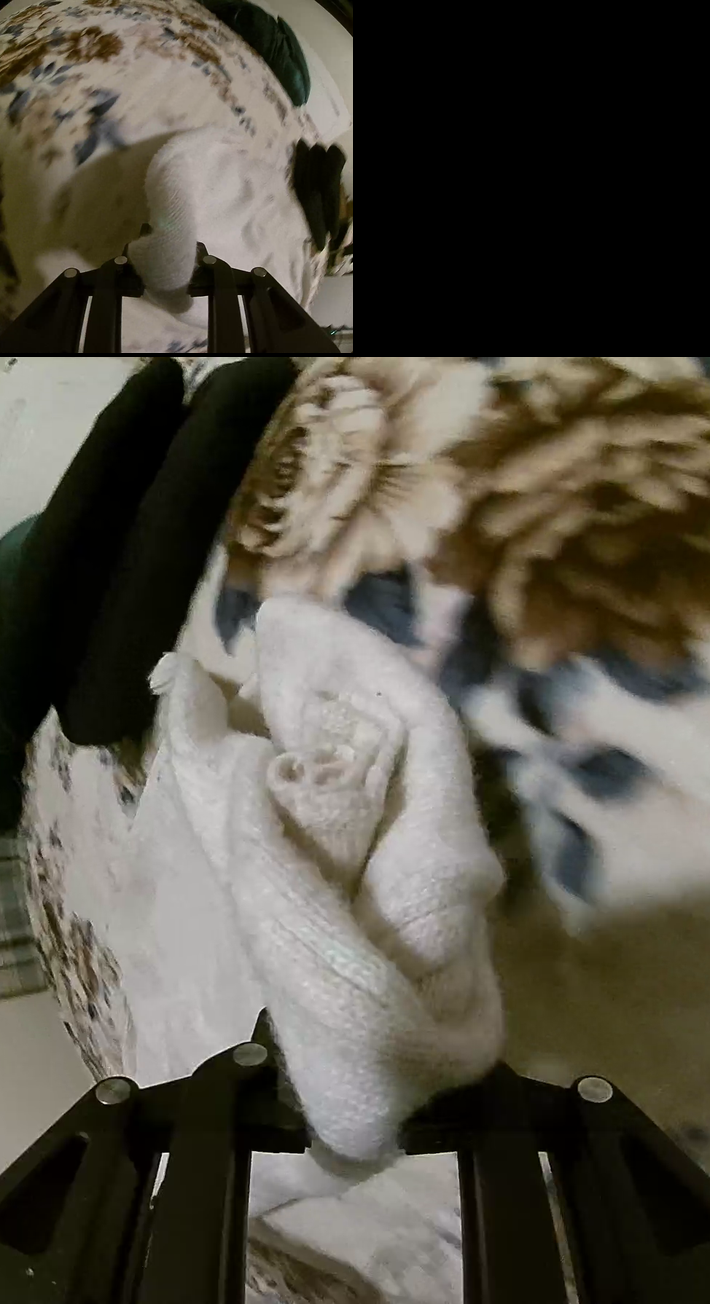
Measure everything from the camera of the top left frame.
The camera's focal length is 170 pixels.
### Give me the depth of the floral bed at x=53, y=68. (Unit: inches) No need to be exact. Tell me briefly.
6 in from the camera.

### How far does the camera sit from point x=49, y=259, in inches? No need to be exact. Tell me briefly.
Roughly 4 in from the viewpoint.

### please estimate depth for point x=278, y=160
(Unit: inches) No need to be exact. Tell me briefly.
Maybe 14 in.

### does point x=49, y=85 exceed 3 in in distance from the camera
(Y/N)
Y

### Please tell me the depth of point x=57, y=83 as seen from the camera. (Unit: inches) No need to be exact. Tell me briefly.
6 in or so.

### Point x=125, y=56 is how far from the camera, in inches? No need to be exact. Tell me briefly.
8 in, roughly.

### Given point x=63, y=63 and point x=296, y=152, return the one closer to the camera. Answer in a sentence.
Point x=63, y=63 is closer.

